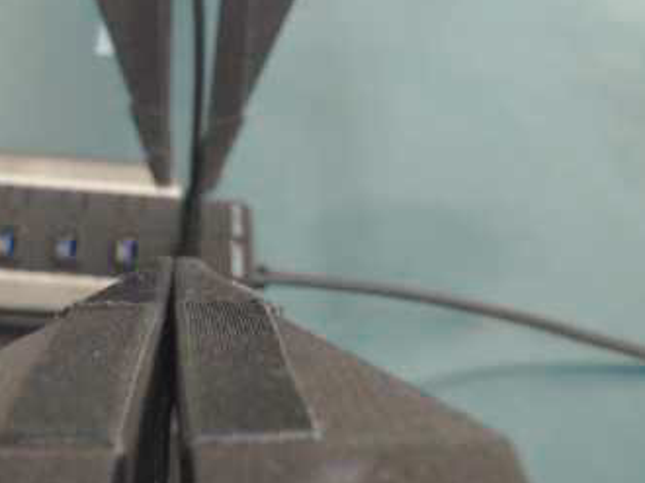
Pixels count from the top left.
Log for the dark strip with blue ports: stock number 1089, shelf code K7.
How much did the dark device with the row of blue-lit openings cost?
Can't tell from the photo.
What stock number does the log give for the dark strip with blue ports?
Stock number 1089.
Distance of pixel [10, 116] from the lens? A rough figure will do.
56 cm
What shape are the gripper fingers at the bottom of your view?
They are wedge-shaped, tapering to narrow tips.
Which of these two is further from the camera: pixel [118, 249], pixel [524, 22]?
Pixel [524, 22]
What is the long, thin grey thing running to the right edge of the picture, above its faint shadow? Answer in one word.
Cable
